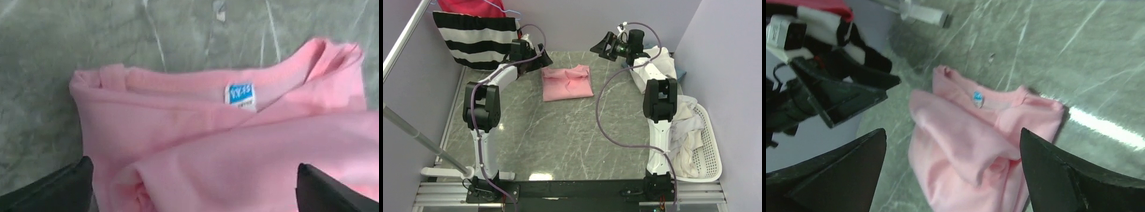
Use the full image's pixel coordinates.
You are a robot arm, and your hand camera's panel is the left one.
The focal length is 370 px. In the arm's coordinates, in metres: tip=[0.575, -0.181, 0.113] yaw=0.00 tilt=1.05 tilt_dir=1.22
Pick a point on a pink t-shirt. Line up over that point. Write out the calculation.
Pink t-shirt: pixel (238, 181)
Going straight down, the gripper lands at: (156, 166)
Offset right in the picture ≈ 0.042 m
Offset up in the picture ≈ -0.007 m
Picture right, in the arm's axes = (cos(yaw), sin(yaw)) = (cos(0.00), sin(0.00)) = (1.000, 0.000)
Picture up, in the arm's axes = (-sin(yaw), cos(yaw)) = (0.000, 1.000)
Move = offset right × picture right + offset up × picture up = 0.042 × (1.000, 0.000) + (-0.007) × (0.000, 1.000) = (0.042, -0.007) m
New position = tip + move = (0.575, -0.181) + (0.042, -0.007) = (0.617, -0.188) m
Distance to move = √(0.042² + (-0.007)²) = 0.043 m
Already lined up (within 0.02 m)? 0.043 ≥ 0.02, so no
